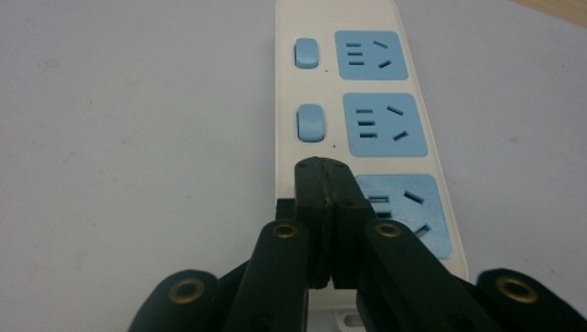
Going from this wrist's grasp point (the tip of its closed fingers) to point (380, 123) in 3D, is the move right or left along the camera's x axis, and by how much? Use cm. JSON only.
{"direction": "right", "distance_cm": 3.0}

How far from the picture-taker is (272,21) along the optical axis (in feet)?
0.677

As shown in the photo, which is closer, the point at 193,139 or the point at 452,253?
the point at 452,253

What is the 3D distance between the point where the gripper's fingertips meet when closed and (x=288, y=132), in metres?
0.033

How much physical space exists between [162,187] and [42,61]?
120 millimetres

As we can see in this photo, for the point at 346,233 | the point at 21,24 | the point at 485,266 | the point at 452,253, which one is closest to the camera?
the point at 346,233

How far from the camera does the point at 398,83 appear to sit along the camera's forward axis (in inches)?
5.76

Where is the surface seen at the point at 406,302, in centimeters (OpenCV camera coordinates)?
(2.0, 2.4, 5.3)

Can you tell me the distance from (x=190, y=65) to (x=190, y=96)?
0.079 feet

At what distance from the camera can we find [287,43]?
0.157 metres

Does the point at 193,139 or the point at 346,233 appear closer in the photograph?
the point at 346,233

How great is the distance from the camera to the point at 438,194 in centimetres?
12.1

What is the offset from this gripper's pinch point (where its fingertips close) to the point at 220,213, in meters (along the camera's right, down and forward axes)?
(-0.043, 0.014, 0.032)

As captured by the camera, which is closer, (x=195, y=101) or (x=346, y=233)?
(x=346, y=233)

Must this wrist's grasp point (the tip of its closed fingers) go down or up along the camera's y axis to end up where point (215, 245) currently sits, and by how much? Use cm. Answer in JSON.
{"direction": "down", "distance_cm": 2.8}

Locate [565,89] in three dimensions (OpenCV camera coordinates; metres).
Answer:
(0.174, -0.049, 0.190)

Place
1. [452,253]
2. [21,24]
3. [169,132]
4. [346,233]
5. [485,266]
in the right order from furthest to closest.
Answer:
1. [21,24]
2. [169,132]
3. [485,266]
4. [452,253]
5. [346,233]

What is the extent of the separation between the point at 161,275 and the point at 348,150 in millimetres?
98

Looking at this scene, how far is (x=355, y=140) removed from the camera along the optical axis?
131mm

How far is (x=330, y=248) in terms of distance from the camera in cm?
8.0

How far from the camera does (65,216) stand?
0.459ft

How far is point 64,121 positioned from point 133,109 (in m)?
0.036

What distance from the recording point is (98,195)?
145 mm

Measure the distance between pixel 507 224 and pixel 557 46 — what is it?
5.87 inches

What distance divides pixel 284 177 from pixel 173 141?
0.082 m

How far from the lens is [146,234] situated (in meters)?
0.138

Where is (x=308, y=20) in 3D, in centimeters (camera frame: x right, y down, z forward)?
(0.9, -8.1, 16.5)
